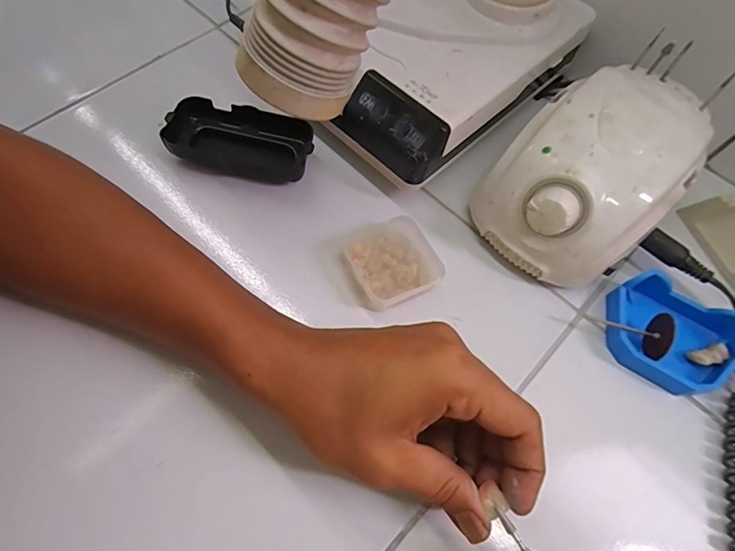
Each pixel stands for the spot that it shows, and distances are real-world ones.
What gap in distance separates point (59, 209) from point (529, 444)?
0.273 meters

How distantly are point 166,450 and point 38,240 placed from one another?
0.137 metres

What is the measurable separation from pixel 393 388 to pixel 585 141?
0.200 metres

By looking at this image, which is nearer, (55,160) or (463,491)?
(463,491)

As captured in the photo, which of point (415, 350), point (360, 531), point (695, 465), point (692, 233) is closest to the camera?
point (415, 350)

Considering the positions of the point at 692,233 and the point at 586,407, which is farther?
the point at 692,233

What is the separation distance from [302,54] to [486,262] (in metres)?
0.197

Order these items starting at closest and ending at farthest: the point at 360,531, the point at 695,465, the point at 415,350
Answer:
the point at 415,350
the point at 360,531
the point at 695,465

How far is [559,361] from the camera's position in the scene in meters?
0.301

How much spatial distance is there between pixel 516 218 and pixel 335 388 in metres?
0.173

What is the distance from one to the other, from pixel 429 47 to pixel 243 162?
16.2 cm

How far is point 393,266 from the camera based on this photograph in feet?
0.992

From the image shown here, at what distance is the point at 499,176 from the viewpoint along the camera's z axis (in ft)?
1.003

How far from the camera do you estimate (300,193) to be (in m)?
0.331

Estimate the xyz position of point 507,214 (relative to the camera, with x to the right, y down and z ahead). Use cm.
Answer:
(9.1, -4.1, 30.2)

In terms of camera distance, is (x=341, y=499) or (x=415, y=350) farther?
(x=341, y=499)

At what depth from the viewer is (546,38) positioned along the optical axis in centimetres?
33.5

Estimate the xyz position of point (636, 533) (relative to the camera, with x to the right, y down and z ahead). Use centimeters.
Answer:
(15.4, 14.9, 26.9)

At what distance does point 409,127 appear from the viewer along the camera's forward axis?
0.966ft

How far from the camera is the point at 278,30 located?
0.196 m

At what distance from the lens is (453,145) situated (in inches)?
12.30

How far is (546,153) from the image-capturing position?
11.34 inches

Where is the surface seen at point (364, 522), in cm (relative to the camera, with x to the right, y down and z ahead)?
(-0.3, 13.7, 24.2)
